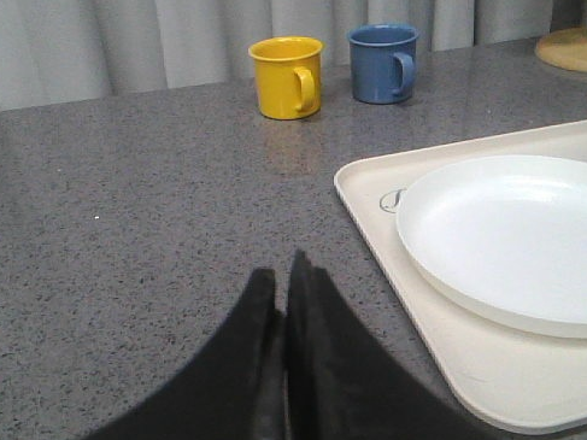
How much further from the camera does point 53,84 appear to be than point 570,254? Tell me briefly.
Around 303 millimeters deeper.

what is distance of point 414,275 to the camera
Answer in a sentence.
It's about 379 millimeters away.

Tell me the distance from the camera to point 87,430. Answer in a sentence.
It's about 297 millimeters away.

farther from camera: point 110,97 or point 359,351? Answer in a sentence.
Point 110,97 sits farther back.

